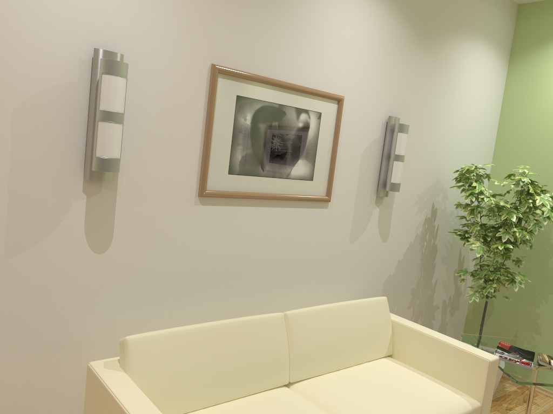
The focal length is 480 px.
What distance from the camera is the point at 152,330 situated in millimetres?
2517

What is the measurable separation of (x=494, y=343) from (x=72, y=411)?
275 cm

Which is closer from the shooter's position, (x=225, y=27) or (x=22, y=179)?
(x=22, y=179)

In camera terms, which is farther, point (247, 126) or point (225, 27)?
point (247, 126)

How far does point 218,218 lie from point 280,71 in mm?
919

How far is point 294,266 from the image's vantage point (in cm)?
309

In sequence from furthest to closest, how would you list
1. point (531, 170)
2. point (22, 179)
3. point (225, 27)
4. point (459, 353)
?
1. point (531, 170)
2. point (459, 353)
3. point (225, 27)
4. point (22, 179)

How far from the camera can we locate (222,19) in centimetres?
248

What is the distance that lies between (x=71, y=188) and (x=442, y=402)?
2.22 m

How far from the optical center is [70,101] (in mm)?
2085

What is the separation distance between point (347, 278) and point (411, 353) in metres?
0.66

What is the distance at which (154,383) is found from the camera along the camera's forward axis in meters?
2.12

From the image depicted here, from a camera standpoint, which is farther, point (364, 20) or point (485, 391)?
point (364, 20)

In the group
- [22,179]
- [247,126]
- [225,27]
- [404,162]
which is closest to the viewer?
[22,179]

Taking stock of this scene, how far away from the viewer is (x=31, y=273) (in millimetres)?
2098

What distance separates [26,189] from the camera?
203 centimetres

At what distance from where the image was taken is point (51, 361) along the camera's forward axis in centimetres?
221

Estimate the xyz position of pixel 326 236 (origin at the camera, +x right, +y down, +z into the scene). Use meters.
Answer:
(0.34, 0.20, 3.24)

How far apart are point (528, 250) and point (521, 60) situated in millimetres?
1704

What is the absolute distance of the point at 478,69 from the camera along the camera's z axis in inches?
161

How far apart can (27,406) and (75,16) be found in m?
1.75

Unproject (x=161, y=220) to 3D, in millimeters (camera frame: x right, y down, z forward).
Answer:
(-587, 68, 2450)

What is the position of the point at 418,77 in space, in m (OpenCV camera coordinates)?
(1.06, -0.97, 3.58)
